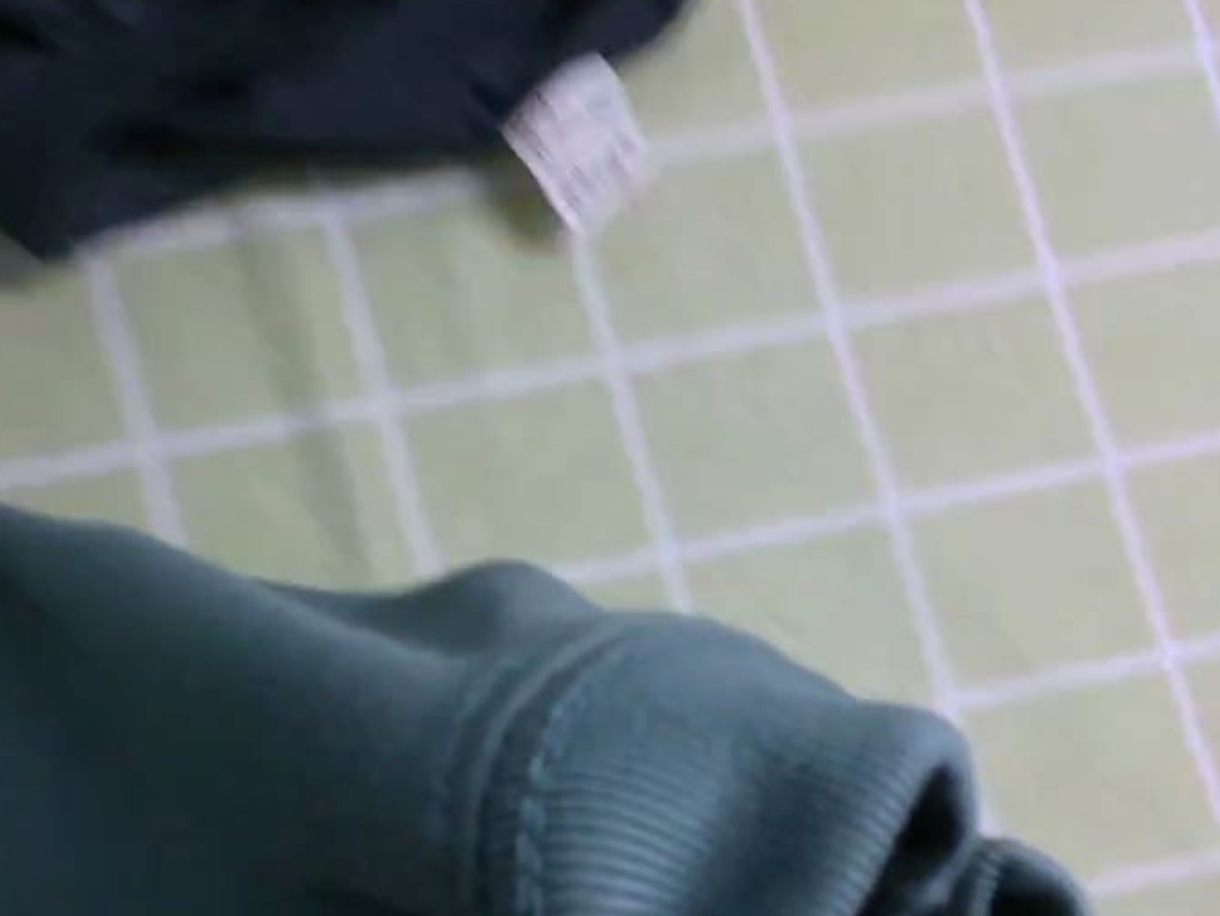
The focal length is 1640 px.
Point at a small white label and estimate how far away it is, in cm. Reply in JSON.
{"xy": [580, 142], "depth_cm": 31.1}
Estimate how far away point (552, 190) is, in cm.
31.4
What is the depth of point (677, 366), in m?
0.32
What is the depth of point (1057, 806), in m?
0.32
